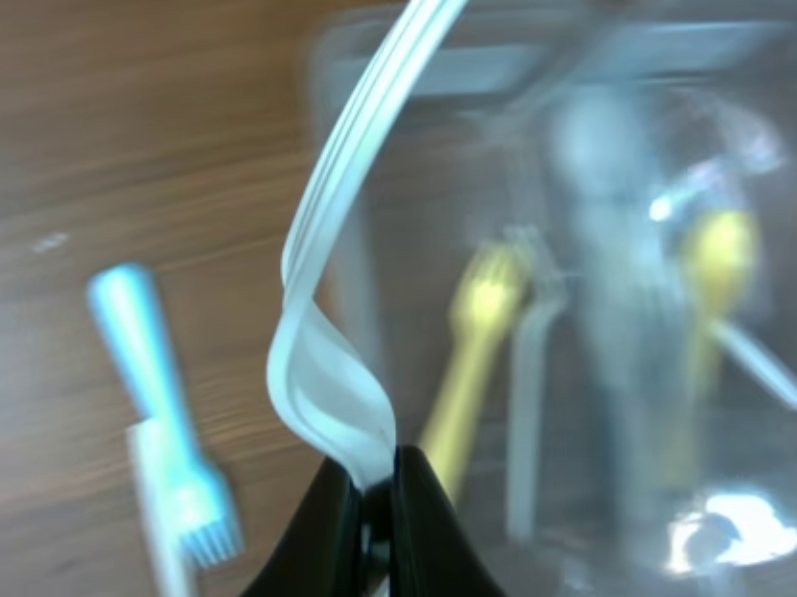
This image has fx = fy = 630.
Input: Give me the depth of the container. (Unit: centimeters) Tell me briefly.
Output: It's 37.2 cm away.
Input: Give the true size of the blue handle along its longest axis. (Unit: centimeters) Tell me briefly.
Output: It comes to about 10.3 cm.
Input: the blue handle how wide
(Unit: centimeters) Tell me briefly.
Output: Just about 2.7 cm.
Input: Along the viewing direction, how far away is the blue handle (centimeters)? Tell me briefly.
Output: 31.1 cm from the camera.
